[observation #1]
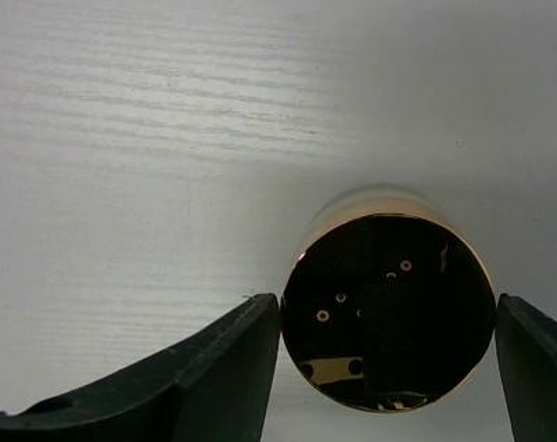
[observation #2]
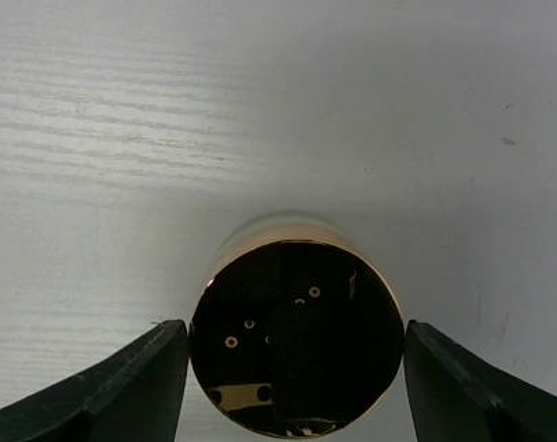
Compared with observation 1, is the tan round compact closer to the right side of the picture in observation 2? no
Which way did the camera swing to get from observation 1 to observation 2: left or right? right
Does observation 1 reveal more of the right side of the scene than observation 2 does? no
